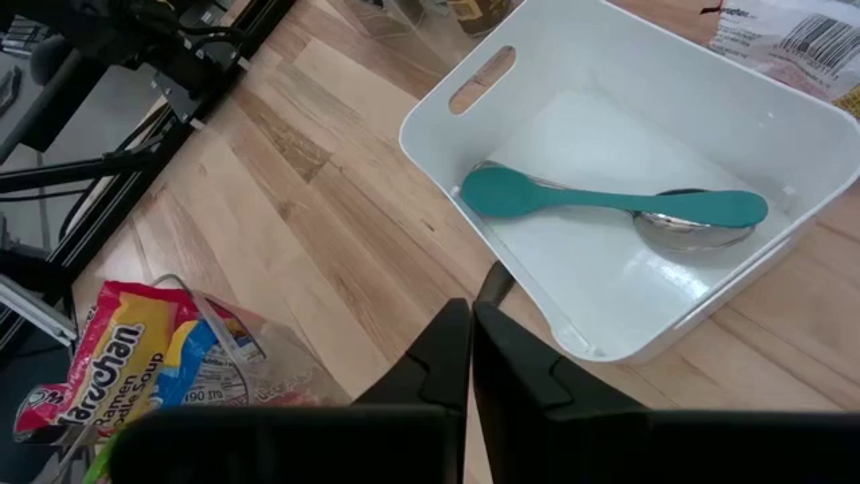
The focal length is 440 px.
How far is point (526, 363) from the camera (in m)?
0.070
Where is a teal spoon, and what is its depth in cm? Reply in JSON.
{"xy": [503, 194], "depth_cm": 30.3}
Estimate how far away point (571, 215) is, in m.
0.286
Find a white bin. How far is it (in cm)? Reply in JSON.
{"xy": [622, 113], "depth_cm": 29.4}
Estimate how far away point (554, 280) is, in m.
0.278
